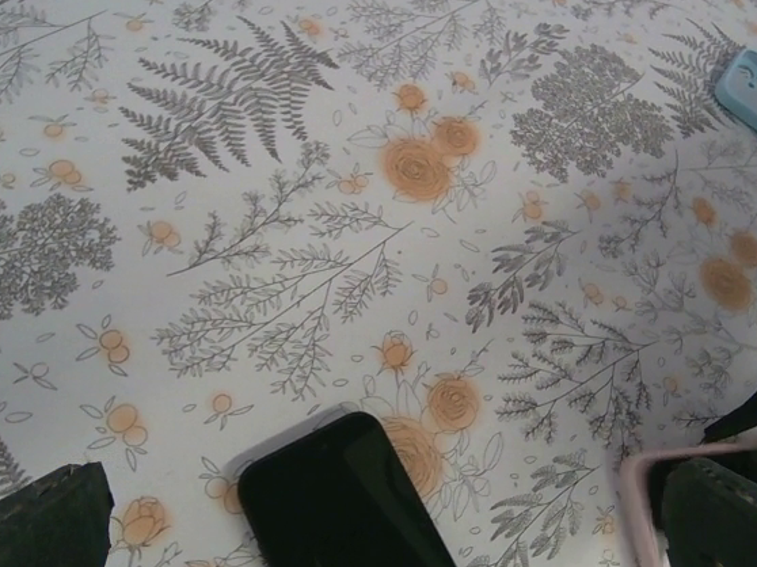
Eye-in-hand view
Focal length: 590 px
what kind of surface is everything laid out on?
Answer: it's a flat white surface printed with grey ferns and orange flowers.
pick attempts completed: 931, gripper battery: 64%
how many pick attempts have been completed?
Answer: 931 pick attempts have been completed.
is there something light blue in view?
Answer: yes, there's a light blue object at the upper right edge.
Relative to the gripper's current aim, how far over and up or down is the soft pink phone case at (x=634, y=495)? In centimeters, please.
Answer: Approximately 12.8 cm right and 15.0 cm down.
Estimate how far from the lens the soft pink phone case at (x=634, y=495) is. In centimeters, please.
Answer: Roughly 29.5 cm.
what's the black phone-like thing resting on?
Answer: the floral patterned covering
